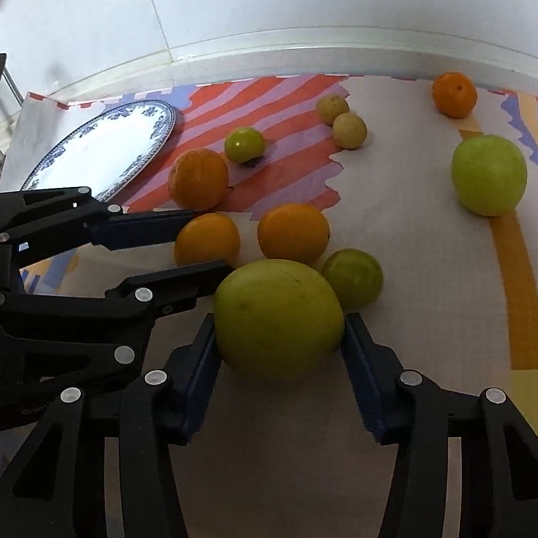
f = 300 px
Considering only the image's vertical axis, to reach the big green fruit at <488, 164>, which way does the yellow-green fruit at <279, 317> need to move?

Up

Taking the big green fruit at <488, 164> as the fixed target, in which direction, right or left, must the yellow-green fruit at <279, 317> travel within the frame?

Right

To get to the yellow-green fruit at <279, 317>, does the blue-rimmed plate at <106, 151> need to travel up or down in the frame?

Down

